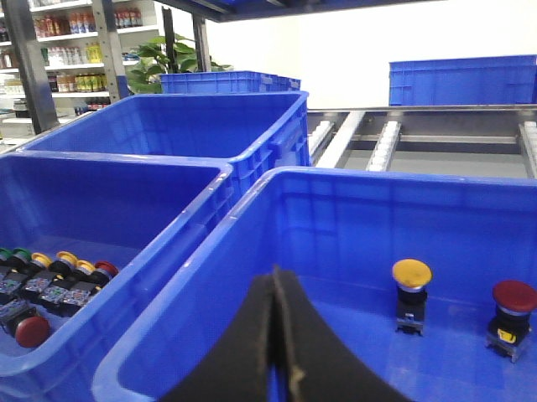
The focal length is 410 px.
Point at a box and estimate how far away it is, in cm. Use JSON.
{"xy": [250, 131], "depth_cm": 85.7}
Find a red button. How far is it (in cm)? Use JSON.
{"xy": [513, 295], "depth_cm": 39.1}
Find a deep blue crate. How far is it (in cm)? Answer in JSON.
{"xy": [483, 79], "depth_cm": 132.8}
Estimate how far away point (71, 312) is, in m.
0.548
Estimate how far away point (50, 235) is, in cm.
72.5
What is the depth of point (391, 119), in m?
1.095
